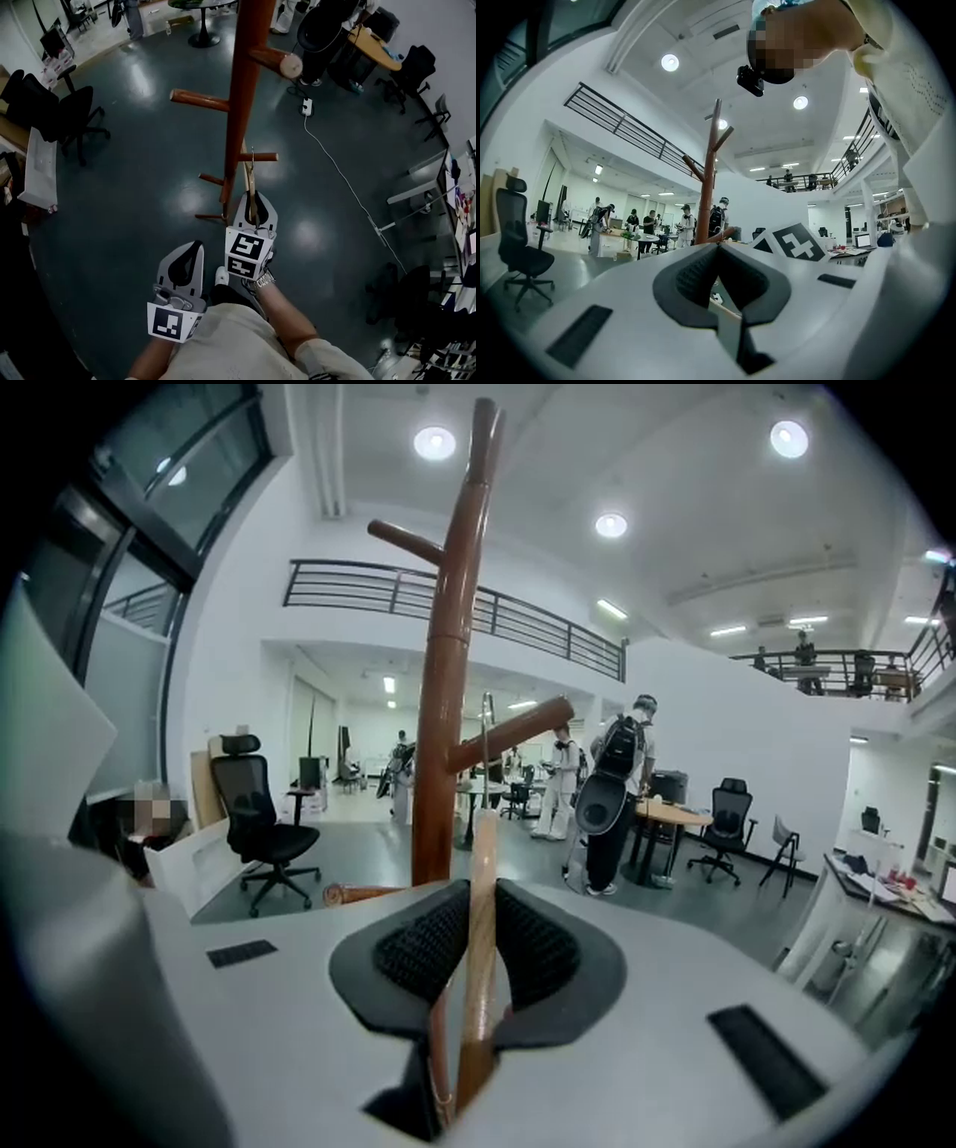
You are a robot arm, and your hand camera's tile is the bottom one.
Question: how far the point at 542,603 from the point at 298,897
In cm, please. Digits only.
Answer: 581.4

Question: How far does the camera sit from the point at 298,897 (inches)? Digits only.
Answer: 53.6

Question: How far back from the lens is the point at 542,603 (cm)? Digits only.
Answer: 395.3

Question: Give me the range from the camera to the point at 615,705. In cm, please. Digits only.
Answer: 481.3

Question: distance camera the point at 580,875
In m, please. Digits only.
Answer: 2.259

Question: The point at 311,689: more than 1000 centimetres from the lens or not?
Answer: no

